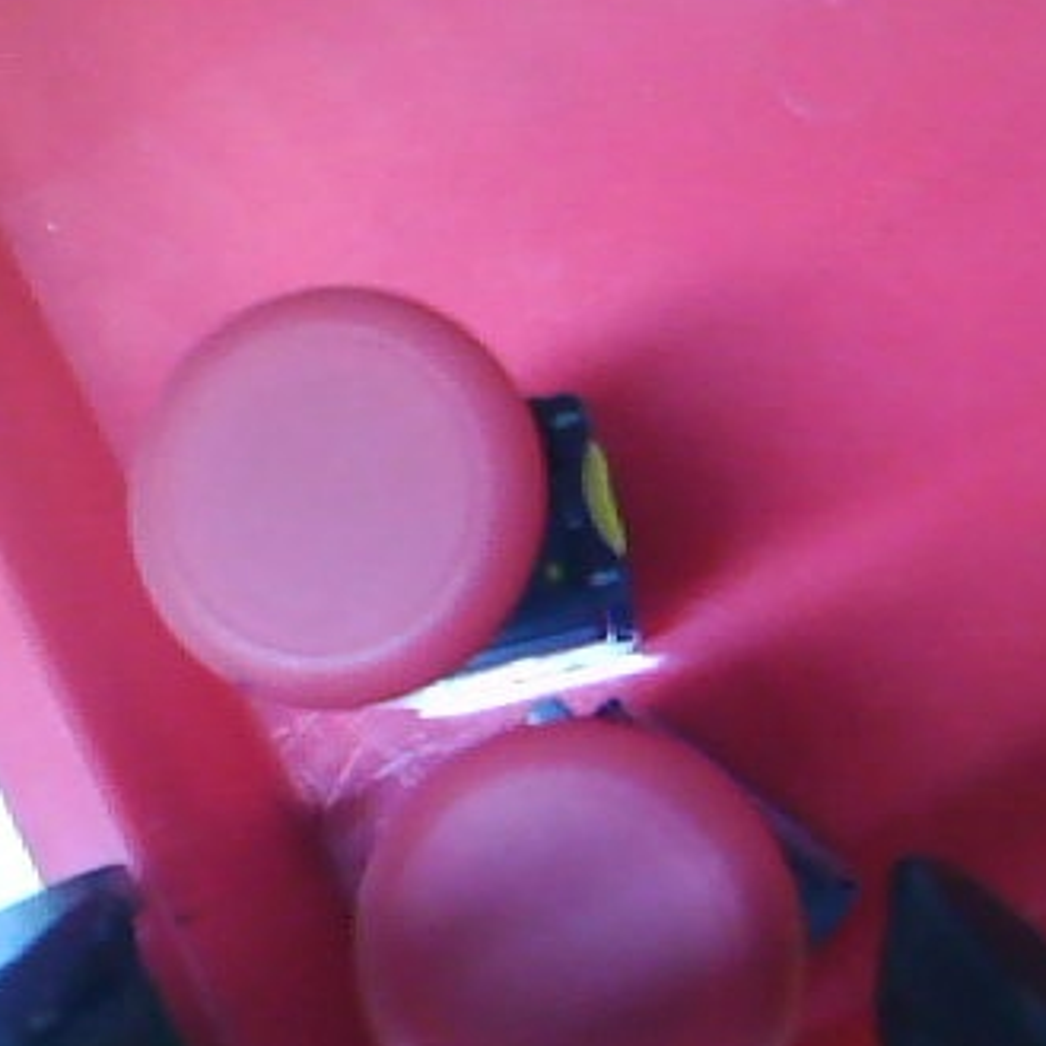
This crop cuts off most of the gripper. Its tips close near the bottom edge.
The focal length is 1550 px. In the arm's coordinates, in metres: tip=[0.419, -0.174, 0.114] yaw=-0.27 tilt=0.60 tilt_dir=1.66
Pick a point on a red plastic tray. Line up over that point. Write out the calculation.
Red plastic tray: at (1009, 236)
Where the gripper would land: (540, 996)
Offset right in the image ≈ 0.046 m
Offset up in the image ≈ 0.085 m
Image right, in the arm's axes = (cos(yaw), sin(yaw)) = (cos(-0.27), sin(-0.27)) = (0.964, -0.267)
Image up, in the arm's axes = (-sin(yaw), cos(yaw)) = (0.267, 0.964)
Move = offset right × image right + offset up × image up = 0.046 × (0.964, -0.267) + 0.085 × (0.267, 0.964) = (0.067, 0.070) m
Target = tip + move = (0.419, -0.174) + (0.067, 0.070) = (0.486, -0.104) m
Length of the move = √(0.067² + 0.070²) = 0.097 m
Already lined up (within 0.02 m)? 0.097 ≥ 0.02, so no
